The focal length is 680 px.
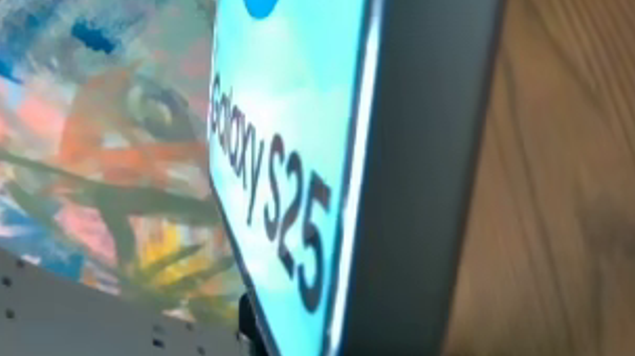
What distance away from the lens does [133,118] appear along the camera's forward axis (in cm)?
99.3

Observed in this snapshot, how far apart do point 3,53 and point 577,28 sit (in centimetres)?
72.3

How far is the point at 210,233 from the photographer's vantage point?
1.227m

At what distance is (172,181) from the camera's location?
1.108 metres

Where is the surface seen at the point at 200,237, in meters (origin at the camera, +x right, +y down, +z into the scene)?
(-0.217, 0.109, 1.230)

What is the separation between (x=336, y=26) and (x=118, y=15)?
874mm

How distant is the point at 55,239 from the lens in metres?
1.198

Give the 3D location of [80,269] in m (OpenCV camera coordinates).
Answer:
(-0.459, 0.176, 1.273)

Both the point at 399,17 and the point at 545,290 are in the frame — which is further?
the point at 545,290

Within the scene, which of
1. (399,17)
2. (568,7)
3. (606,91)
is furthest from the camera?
(568,7)

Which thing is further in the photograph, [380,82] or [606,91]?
[606,91]

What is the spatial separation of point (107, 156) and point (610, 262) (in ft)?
2.696

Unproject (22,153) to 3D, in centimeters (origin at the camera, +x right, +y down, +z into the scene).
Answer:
(-46.5, -3.8, 102.7)

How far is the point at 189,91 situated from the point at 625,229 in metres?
0.684

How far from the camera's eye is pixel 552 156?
46.6 centimetres

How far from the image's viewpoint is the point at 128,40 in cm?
88.6

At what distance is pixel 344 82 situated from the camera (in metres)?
0.042

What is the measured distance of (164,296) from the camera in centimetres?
136.8

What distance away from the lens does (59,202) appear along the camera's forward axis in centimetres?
112.4

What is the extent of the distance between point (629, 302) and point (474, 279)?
130 millimetres

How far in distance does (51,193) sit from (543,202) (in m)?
0.874

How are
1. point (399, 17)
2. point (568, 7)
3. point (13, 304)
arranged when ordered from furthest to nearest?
1. point (568, 7)
2. point (13, 304)
3. point (399, 17)

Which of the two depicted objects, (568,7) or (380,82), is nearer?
(380,82)
